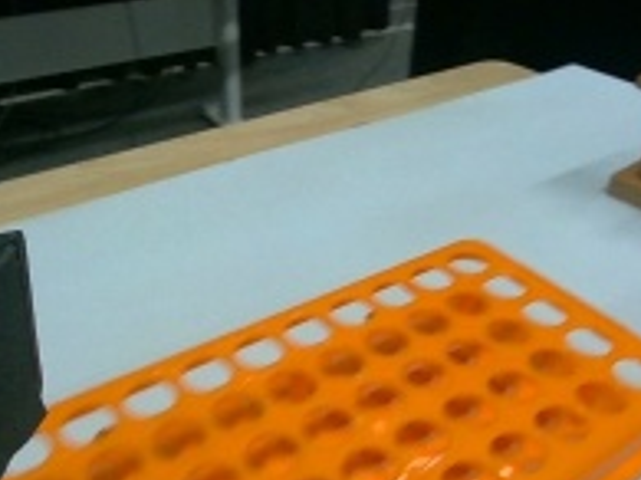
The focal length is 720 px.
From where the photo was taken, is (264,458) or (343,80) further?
(343,80)

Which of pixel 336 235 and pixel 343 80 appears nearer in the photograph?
pixel 336 235

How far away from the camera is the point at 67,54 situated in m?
1.762

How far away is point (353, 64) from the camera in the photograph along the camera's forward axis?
2530mm

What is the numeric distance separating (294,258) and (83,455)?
20.3cm

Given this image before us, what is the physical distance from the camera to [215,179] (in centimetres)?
49.6

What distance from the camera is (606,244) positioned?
43.9 centimetres

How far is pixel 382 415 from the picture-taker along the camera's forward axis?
24.9 cm

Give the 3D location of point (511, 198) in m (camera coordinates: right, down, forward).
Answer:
(0.129, -0.028, 0.484)

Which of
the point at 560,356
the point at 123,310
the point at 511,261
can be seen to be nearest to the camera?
the point at 560,356

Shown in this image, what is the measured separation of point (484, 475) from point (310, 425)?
0.060 metres

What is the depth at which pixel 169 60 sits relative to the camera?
92.46 inches

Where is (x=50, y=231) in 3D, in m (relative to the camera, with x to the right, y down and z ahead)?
(-0.164, -0.005, 0.433)

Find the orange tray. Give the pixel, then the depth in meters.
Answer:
[343,432], 0.250 meters

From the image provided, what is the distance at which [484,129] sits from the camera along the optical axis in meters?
0.581

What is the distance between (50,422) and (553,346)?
0.622 feet

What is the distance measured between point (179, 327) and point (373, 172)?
208mm

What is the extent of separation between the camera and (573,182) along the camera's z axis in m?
0.508
